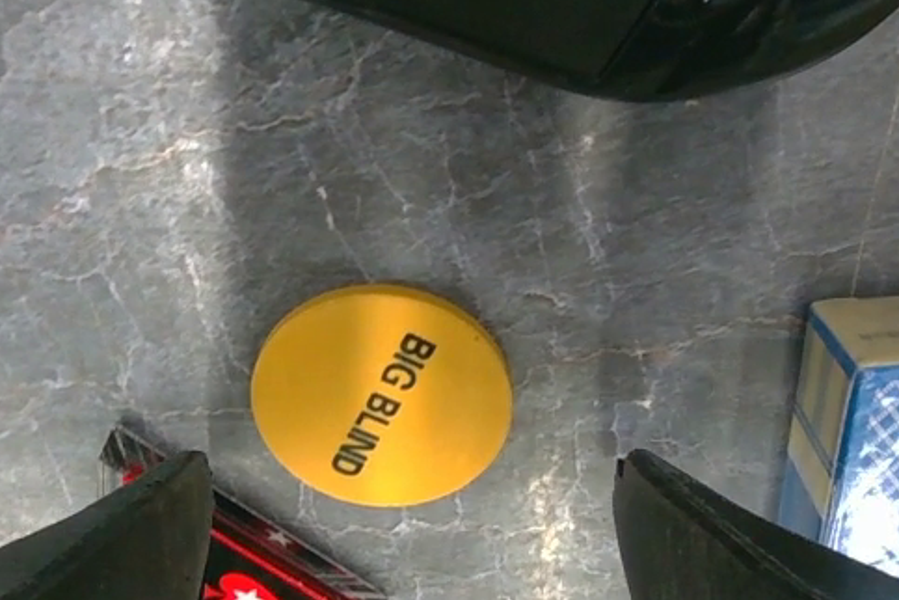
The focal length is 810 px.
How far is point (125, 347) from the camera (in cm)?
14.6
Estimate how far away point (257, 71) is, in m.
0.12
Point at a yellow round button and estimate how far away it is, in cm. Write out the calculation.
Location: (382, 381)
Edges: (252, 395), (510, 395)
Size in the image = 510 - 252 = 258 px
True size: about 4.7 cm
Depth = focal length * true size / size in the image = 810 * 4.7 / 258 = 14.8 cm
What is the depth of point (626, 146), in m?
0.12
